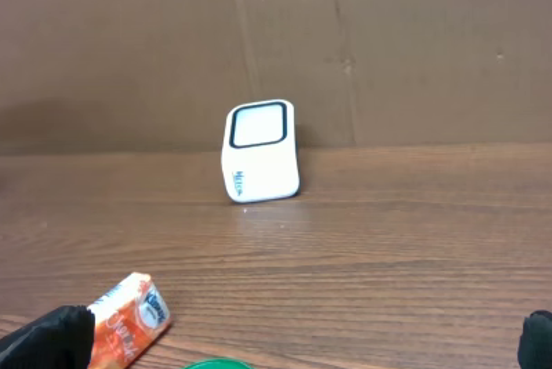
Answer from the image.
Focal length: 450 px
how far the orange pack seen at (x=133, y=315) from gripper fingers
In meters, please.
About 0.286 meters.
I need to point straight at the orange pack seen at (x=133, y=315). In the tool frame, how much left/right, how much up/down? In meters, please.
0.133 meters to the left, then 0.171 meters down.
